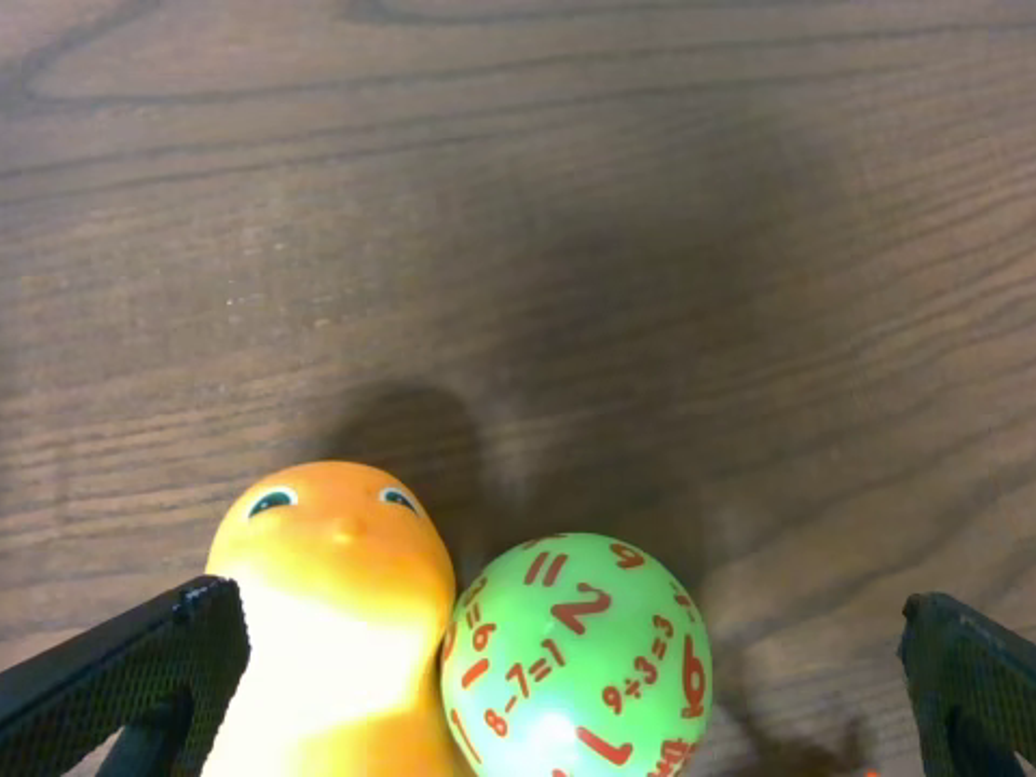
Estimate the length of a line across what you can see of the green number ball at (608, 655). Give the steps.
True span ≈ 6.2 cm
Edges: (443, 655), (711, 655)
Span in pixels = 711 - 443 = 268 px
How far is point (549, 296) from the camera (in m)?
0.234
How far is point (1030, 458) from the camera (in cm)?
21.9
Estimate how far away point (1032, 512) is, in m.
0.215
